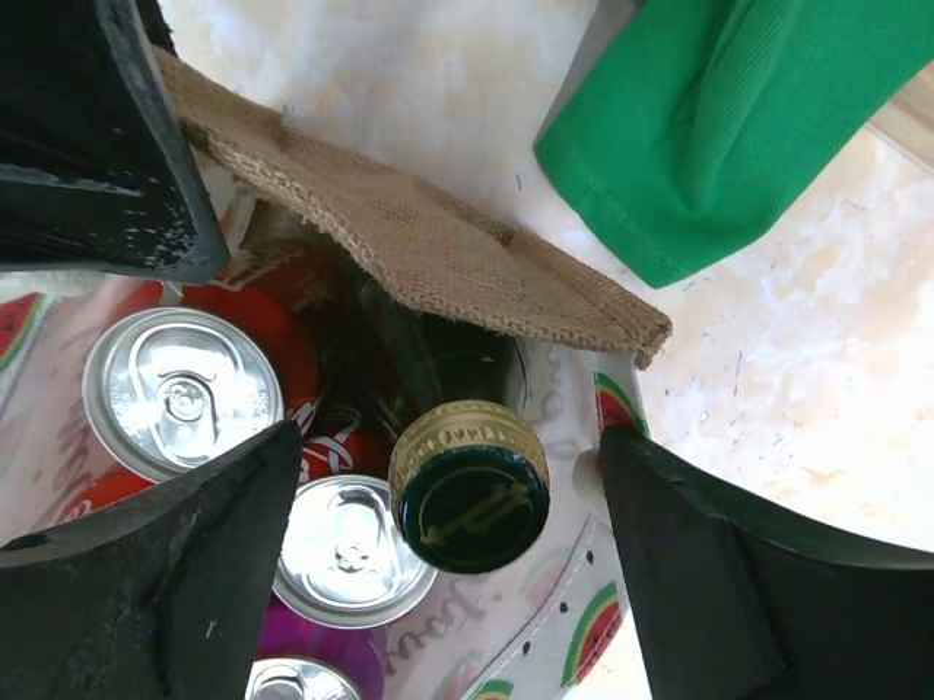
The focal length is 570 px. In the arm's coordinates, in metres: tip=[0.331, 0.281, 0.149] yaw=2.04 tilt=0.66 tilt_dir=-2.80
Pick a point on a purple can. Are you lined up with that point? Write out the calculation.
Purple can: at (289, 635)
Where the gripper would land if lowered straight down: (452, 432)
Error right in the picture ≈ -0.051 m
Error up in the picture ≈ -0.081 m
Picture right, in the arm's axes = (cos(yaw), sin(yaw)) = (cos(2.04), sin(2.04)) = (-0.452, 0.892)
Picture up, in the arm's axes = (-sin(yaw), cos(yaw)) = (-0.892, -0.452)
Move = error right × picture right + error up × picture up = -0.051 × (-0.452, 0.892) + (-0.081) × (-0.892, -0.452) = (0.095, -0.009) m
Goal = tip + move = (0.331, 0.281) + (0.095, -0.009) = (0.426, 0.272) m
Length of the move = √(0.095² + (-0.009)²) = 0.095 m
Lined up (within 0.02 m)? 0.095 ≥ 0.02, so no
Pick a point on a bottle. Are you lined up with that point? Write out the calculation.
Bottle: at (469, 470)
Where the gripper would land if lowered straight down: (452, 432)
Error right in the picture ≈ -0.001 m
Error up in the picture ≈ 0.009 m (as if seen from straight overhead; perspective puts the point's pixel below the landing spot)
Picture right, in the arm's axes = (cos(yaw), sin(yaw)) = (cos(2.04), sin(2.04)) = (-0.452, 0.892)
Picture up, in the arm's axes = (-sin(yaw), cos(yaw)) = (-0.892, -0.452)
Move = error right × picture right + error up × picture up = -0.001 × (-0.452, 0.892) + 0.009 × (-0.892, -0.452) = (-0.008, -0.005) m
Goal = tip + move = (0.331, 0.281) + (-0.008, -0.005) = (0.323, 0.276) m
Length of the move = √((-0.008)² + (-0.005)²) = 0.009 m
Lined up (within 0.02 m)? 0.009 < 0.02, so yes
